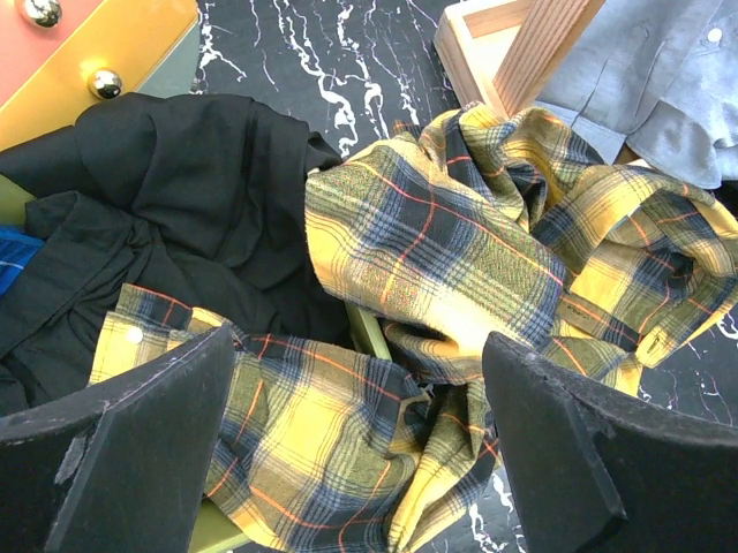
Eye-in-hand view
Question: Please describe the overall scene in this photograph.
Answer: A yellow, navy and red plaid garment lies crumpled between two dark gripper fingers, partly over the edge of a container holding black fabric and partly on a dark surface with white veining. Light blue fabric with a button is visible at the upper right beside pieces of wood. At the upper left are pink, yellow and grey-green panels with shiny round metallic knobs.

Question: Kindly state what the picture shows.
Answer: The picture shows a robotic or hand-held gripper positioned over a crumpled plaid garment, with black and light blue fabrics nearby.

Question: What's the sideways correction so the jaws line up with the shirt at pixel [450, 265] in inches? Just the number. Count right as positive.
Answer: +1.8

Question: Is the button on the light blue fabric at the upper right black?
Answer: No, the button on the light blue fabric is white.

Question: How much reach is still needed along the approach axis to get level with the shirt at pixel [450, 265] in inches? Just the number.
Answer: 2.8

